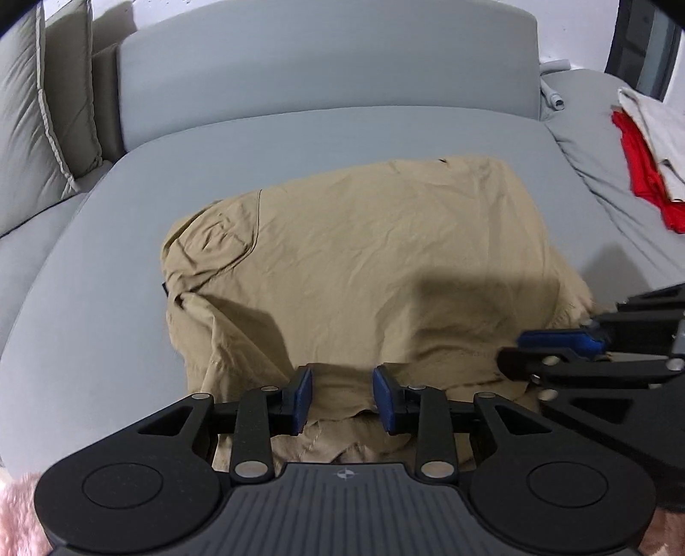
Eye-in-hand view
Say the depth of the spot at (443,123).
Roughly 16.5 in
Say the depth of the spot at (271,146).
Roughly 14.9 in
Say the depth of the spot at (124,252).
Roughly 10.8 in
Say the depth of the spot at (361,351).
Roughly 5.4 in
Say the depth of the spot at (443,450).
Roughly 2.5 in
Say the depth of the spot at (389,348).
Roughly 5.4 in
